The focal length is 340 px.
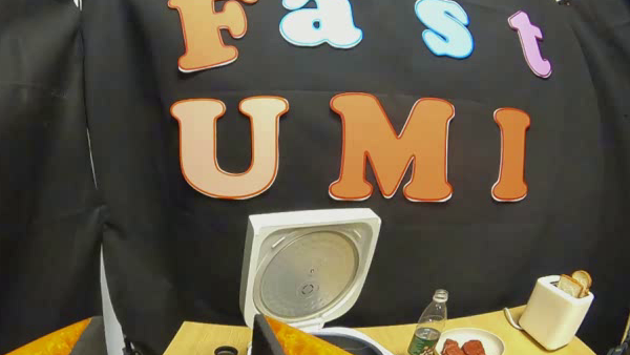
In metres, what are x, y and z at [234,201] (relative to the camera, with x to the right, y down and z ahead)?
(-0.222, 0.075, 0.914)

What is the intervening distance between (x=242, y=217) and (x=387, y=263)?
0.441 metres

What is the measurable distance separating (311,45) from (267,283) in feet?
2.358

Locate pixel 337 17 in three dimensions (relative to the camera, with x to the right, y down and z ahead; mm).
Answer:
(109, -516, 893)

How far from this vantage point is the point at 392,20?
89.4cm

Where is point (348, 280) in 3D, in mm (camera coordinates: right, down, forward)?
(75, 217, 620)

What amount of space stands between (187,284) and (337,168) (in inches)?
23.93

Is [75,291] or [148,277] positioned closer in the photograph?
[75,291]

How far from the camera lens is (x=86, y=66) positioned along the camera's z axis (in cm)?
82.0

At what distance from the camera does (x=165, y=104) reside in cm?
89.0

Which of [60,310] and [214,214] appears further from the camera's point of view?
[214,214]

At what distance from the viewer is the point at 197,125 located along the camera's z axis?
886 mm

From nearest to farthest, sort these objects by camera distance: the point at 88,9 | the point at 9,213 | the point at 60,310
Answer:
the point at 9,213 < the point at 60,310 < the point at 88,9

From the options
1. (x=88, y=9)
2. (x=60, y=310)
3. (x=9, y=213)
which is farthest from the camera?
(x=88, y=9)

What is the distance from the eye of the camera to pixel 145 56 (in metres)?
0.886

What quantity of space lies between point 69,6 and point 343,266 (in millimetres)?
1176

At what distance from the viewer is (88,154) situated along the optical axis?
84.1cm

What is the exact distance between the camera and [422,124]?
894 mm

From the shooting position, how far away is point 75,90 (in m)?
0.790

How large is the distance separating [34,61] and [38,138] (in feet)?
0.807

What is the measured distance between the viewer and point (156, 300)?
940 mm

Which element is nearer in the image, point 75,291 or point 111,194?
point 75,291

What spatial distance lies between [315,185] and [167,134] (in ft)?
1.516
